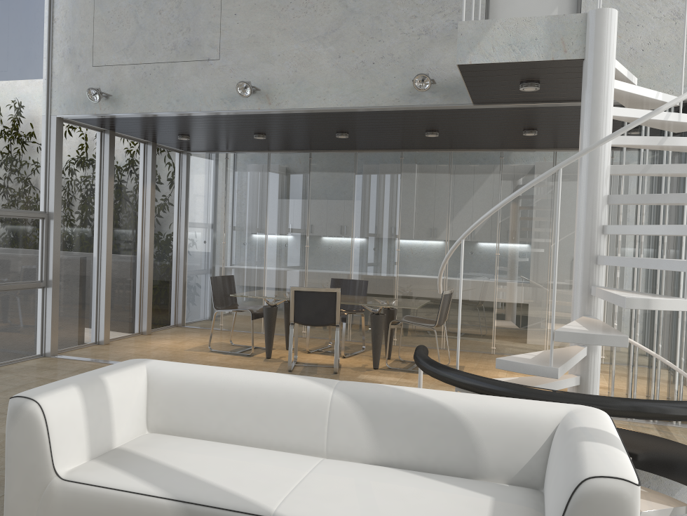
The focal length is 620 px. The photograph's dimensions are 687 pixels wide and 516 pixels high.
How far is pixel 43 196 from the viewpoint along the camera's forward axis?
22.6 feet

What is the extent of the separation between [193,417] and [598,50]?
3.37 meters

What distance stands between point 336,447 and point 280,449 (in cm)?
30

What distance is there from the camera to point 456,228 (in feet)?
27.5

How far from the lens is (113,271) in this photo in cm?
812

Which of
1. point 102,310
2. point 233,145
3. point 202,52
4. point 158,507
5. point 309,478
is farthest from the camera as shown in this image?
point 233,145

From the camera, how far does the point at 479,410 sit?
9.50 ft

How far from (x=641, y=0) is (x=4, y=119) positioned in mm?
6106

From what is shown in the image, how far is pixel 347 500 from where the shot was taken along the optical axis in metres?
2.52

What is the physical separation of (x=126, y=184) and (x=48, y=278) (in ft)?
6.11

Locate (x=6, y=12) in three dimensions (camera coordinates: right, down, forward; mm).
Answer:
(-3436, -2496, 6314)

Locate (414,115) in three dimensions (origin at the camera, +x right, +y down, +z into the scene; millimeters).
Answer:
(705, -1411, 6164)

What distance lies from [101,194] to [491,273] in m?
5.11

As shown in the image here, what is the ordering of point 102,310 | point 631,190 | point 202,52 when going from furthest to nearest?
point 102,310 → point 202,52 → point 631,190

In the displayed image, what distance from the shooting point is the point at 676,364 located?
519cm

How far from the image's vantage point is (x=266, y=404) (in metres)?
3.16

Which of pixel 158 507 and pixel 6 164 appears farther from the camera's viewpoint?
pixel 6 164

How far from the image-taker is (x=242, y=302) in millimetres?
9293

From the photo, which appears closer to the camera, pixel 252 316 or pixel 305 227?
pixel 252 316

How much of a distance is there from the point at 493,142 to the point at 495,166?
0.60 m

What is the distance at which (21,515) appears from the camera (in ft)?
8.96

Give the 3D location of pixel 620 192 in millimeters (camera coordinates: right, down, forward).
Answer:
(2414, -569, 5442)

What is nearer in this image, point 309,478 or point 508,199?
point 309,478
